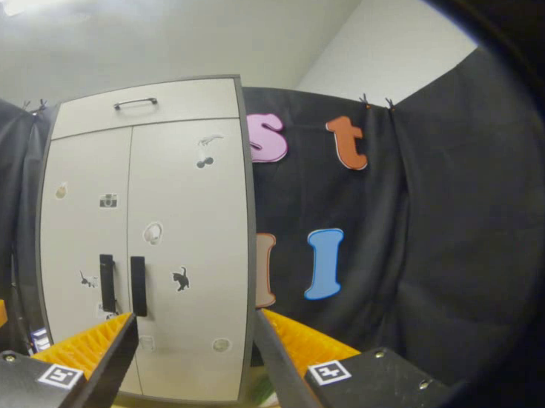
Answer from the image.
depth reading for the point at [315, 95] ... 104.0 centimetres
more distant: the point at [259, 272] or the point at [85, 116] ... the point at [259, 272]
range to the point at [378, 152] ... 101.6 centimetres
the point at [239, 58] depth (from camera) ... 192.5 centimetres
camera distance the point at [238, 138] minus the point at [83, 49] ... -69.7 centimetres
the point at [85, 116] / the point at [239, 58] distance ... 201.6 centimetres
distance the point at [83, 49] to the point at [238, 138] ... 220.6 centimetres
